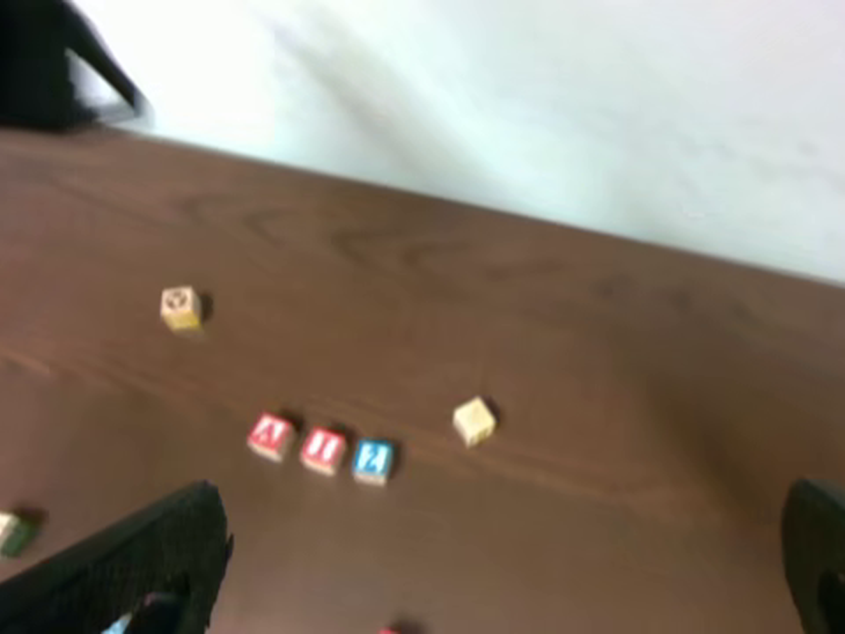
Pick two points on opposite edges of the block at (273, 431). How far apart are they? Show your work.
Real span ≈ 3.8 cm
Opposite edges: (262, 455), (281, 417)
Span in the image = √((281 - 262)² + (455 - 417)²) = 42 px
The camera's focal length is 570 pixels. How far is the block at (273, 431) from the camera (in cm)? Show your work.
Depth = focal length × real span / span in the image = 570 × 3.8 / 42 = 51.6 cm
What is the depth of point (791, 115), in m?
0.604
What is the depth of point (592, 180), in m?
0.728
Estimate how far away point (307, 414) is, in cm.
58.2
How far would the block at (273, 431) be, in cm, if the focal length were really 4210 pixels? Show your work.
Depth = focal length × real span / span in the image = 4210 × 3.8 / 42 = 380.9 cm
